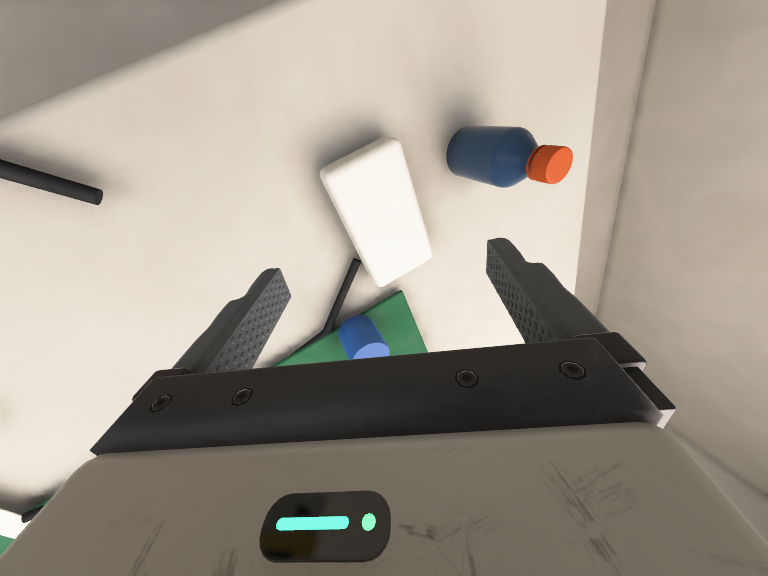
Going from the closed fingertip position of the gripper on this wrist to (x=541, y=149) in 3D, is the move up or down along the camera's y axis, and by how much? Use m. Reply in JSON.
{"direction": "up", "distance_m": 0.118}

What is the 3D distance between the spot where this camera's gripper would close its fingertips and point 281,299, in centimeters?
5.7

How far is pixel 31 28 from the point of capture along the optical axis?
618mm

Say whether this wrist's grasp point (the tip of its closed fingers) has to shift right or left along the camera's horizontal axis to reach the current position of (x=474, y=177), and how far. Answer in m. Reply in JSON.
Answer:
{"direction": "right", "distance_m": 0.108}

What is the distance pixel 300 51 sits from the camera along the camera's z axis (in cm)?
25.2

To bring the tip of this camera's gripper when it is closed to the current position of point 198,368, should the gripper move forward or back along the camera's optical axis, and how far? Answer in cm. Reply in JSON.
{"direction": "back", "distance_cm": 5.8}

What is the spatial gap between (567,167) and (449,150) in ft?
0.453

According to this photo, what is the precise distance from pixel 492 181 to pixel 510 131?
0.048m

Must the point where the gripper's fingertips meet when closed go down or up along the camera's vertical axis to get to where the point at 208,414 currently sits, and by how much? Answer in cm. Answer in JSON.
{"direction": "down", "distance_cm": 3.8}

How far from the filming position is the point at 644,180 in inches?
62.01

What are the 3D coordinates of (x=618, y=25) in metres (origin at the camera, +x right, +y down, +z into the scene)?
(0.996, -1.115, 1.178)

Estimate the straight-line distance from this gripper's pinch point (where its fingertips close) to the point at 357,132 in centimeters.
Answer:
22.1

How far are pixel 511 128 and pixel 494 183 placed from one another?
5.3 cm

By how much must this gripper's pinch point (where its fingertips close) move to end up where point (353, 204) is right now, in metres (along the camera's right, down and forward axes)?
(-0.032, -0.080, 0.146)

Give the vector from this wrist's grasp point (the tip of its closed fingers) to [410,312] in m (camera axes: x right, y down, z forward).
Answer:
(0.044, 0.049, 0.293)

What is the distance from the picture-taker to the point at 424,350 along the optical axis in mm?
506

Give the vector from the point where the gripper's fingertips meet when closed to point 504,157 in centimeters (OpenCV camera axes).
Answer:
(12.2, -12.2, 12.7)

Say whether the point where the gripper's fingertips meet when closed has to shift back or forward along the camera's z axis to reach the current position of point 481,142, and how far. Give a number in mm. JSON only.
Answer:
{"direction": "forward", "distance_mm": 147}

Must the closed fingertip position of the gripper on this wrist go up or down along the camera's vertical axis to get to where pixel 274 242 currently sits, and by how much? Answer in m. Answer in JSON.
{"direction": "up", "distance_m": 0.043}

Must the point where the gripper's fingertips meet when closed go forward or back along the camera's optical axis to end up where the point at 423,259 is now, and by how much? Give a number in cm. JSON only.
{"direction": "forward", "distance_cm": 22.0}
